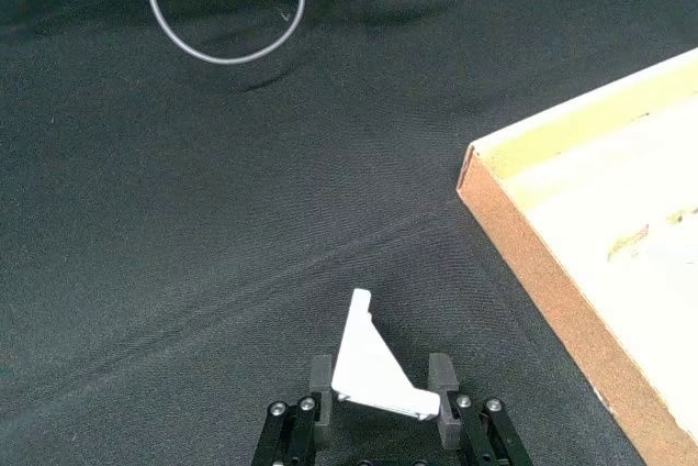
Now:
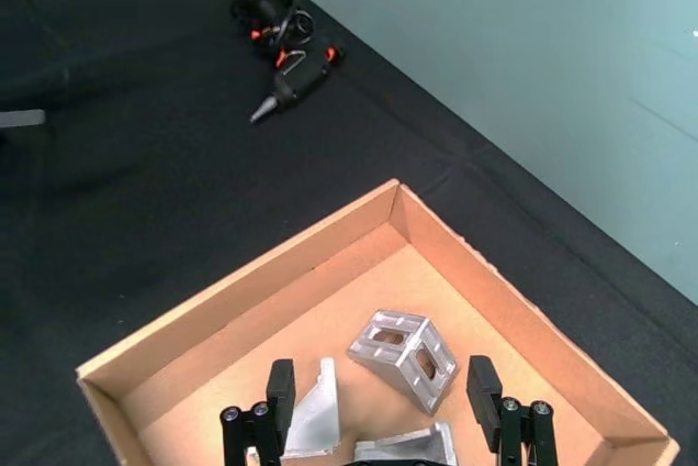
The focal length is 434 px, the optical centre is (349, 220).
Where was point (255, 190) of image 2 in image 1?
[569, 37]
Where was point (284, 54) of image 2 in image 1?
out of view
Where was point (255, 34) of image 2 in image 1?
out of view
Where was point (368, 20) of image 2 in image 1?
out of view
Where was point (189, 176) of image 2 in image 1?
[500, 18]
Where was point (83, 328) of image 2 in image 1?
[424, 133]
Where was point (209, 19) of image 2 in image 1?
out of view
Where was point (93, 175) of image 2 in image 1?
[409, 8]
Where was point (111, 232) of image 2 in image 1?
[434, 58]
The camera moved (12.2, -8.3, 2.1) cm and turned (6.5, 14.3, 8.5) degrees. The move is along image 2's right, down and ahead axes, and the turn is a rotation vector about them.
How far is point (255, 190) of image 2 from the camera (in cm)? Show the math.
Match in image 1: (569, 37)
Lens distortion: small
Without the rotation = (569, 37) rotated by (-6.5, -14.3, -8.5) degrees = (418, 85)
Parallax in x = 418 - 255 = 163 px
Pixels from centre = 418 - 349 = 69 px
Depth = (focal length * move right - pixels from centre * move ahead) / parallax = (434 * 12.2 - 69 * 2.1) / 163 = (5294.8 - 144.9) / 163 = 5149.9 / 163 = 31.6 cm
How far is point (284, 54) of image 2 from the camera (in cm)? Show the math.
Match in image 1: out of view, so can't triangulate
Estimated depth ~ 37.0 cm
